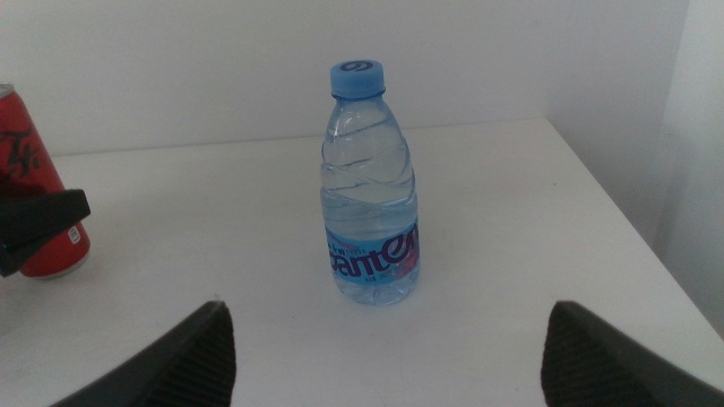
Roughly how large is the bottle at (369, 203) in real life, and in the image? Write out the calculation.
Physical size: about 16.6 cm
Edges: (355, 61), (379, 305)
Size in the image = sqrt((379 - 355)^2 + (305 - 61)^2) = 245 px
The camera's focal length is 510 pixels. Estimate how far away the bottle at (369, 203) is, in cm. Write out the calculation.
Distance from the camera = focal length * physical size / size in the image = 510 * 16.6 / 245 = 34.6 cm
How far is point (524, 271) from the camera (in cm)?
38.6
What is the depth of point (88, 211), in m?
0.40
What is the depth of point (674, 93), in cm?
61.5
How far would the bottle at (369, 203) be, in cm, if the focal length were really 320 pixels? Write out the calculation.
Distance from the camera = focal length * physical size / size in the image = 320 * 16.6 / 245 = 21.7 cm
